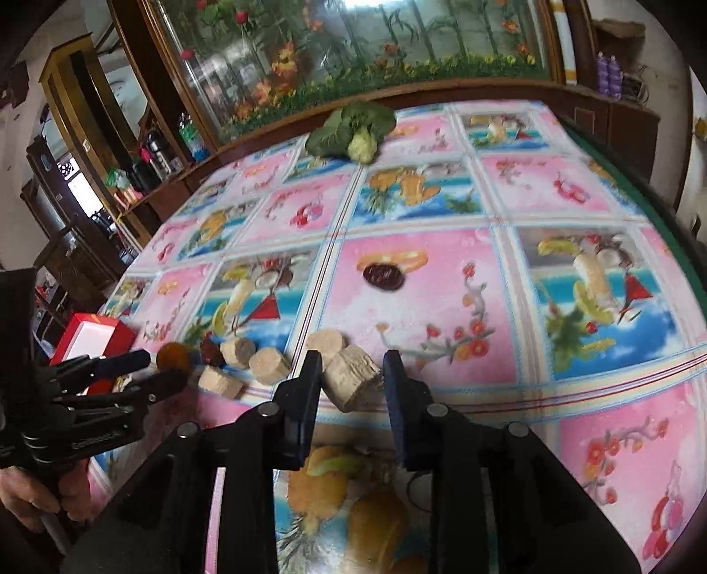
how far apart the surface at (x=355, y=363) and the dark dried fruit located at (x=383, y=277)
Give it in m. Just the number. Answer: 0.079
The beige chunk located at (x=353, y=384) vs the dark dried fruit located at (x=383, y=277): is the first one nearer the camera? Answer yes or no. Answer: yes
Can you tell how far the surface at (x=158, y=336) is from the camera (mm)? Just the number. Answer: 240
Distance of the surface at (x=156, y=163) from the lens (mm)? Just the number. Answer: 1328
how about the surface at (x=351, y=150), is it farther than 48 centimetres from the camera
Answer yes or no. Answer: no
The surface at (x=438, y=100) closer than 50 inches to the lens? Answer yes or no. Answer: yes
